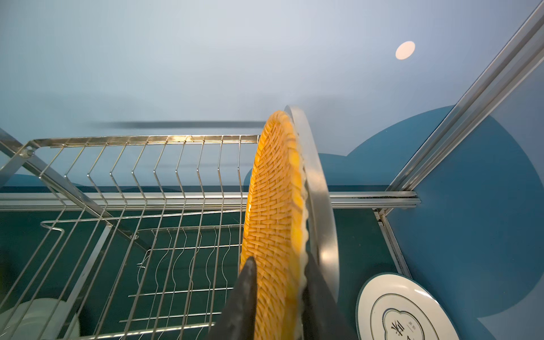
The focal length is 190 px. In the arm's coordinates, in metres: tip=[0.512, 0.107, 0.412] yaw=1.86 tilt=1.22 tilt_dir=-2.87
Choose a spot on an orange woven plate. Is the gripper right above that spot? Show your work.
Orange woven plate: at (276, 213)
Spot straight below the gripper: (268, 283)
Gap right in the picture ≈ 0.005 m
Gap up in the picture ≈ 0.041 m
Picture right, in the arm's axes = (cos(yaw), sin(yaw)) = (cos(1.86), sin(1.86)) = (-0.285, 0.958)
Picture up, in the arm's axes = (-sin(yaw), cos(yaw)) = (-0.958, -0.285)
Move = gap right × picture right + gap up × picture up = 0.005 × (-0.285, 0.958) + 0.041 × (-0.958, -0.285) = (-0.041, -0.007) m
Goal = tip + move = (0.512, 0.107) + (-0.041, -0.007) = (0.471, 0.100) m
Distance to move = √((-0.041)² + (-0.007)²) = 0.042 m
Lined up (within 0.02 m)? 0.042 ≥ 0.02, so no
